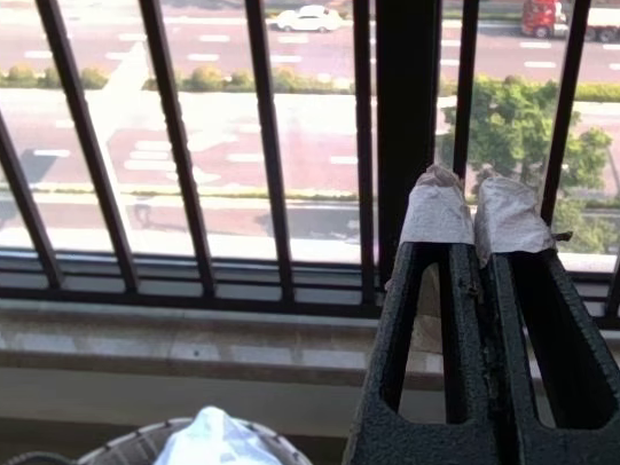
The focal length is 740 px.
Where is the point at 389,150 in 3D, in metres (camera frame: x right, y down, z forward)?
(0.110, -0.111, 1.015)

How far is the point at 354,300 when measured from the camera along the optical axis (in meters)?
1.19

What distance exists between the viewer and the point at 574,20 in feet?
2.72

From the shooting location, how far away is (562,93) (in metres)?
0.90

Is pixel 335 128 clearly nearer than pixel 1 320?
Yes

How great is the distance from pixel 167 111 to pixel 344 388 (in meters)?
0.52

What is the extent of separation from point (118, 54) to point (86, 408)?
2.137ft

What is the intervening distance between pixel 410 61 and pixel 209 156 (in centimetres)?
33.3

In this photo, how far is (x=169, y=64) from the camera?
96.9 centimetres

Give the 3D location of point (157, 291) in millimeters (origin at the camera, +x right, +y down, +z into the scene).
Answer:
(-236, 94, 1234)

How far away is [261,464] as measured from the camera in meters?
0.96

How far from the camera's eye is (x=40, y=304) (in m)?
1.30

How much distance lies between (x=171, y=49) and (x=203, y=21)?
0.06 meters

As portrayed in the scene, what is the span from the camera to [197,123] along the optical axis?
3.452ft

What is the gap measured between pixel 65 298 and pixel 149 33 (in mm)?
516

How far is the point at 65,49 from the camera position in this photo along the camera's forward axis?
98.4cm

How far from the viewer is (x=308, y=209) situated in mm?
1146

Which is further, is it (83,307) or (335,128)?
(83,307)

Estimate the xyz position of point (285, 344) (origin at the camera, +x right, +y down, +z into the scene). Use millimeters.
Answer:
(-34, 177, 1205)

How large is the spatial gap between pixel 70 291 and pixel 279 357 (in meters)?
0.35
